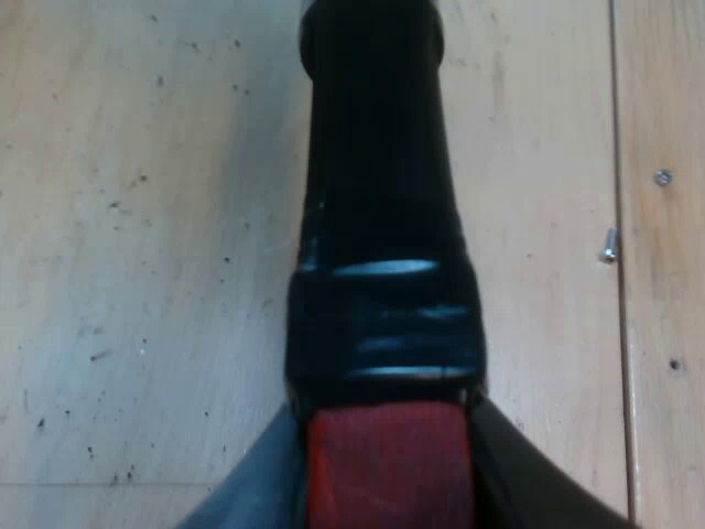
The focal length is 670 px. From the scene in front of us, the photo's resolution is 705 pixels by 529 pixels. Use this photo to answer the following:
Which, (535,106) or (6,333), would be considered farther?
(535,106)

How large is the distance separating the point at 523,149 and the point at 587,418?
0.100 meters

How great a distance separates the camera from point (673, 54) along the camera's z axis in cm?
26.8

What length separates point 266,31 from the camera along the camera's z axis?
262 millimetres

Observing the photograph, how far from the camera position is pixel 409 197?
0.097m

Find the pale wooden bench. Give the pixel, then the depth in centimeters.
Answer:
(132,222), 23.5 centimeters

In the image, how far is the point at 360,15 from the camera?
0.110m

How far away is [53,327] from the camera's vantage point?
0.222 meters

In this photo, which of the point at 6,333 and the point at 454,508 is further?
the point at 6,333

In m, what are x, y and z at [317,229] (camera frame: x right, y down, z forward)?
(-0.006, -0.007, 0.096)

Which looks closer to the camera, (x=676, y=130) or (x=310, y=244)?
(x=310, y=244)

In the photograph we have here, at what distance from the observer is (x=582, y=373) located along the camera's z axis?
0.227m

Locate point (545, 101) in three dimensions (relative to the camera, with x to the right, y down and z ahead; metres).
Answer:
(0.071, -0.069, 0.259)

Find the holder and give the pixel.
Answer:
(380, 222)

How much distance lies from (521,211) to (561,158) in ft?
0.090

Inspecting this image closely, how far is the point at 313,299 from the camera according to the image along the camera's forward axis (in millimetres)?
92

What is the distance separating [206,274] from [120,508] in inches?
3.09

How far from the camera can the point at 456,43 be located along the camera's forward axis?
0.265m

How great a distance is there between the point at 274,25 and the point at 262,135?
0.158ft
